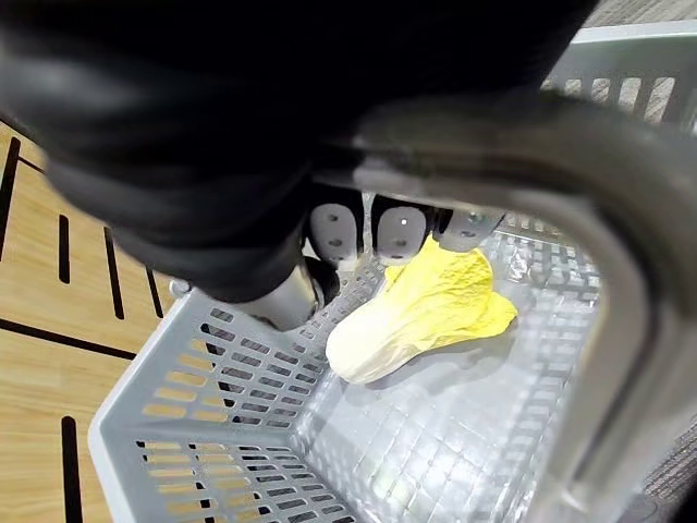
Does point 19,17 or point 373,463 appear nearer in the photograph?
point 19,17

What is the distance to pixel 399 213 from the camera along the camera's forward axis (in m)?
0.09

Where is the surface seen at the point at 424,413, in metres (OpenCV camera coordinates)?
(0.075, 0.124, 0.294)

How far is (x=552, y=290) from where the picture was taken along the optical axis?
0.934ft

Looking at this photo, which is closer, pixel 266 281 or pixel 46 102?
pixel 46 102

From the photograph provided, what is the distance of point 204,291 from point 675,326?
84 millimetres

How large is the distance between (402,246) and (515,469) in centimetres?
25.1

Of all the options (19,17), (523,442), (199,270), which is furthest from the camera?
(523,442)

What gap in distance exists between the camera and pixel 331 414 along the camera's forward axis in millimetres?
338

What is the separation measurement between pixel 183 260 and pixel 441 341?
279 mm

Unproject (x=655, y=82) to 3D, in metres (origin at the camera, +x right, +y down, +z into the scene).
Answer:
(0.168, -0.102, 0.171)

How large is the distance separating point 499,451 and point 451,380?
6.3 centimetres

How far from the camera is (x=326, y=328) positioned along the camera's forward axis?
330mm

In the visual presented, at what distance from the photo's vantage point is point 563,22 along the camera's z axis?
0.05m

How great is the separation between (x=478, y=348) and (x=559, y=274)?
3.69 inches

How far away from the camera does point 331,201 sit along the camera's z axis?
0.08 meters

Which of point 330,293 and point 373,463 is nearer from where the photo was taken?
point 330,293

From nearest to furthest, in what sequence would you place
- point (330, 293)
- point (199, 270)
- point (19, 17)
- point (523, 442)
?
point (19, 17)
point (199, 270)
point (330, 293)
point (523, 442)

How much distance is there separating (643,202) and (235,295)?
0.07 meters

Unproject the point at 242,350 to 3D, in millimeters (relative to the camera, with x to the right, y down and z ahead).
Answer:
(-83, 64, 277)

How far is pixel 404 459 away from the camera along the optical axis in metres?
0.29

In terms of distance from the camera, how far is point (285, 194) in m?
0.06

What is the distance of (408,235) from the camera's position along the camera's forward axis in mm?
95
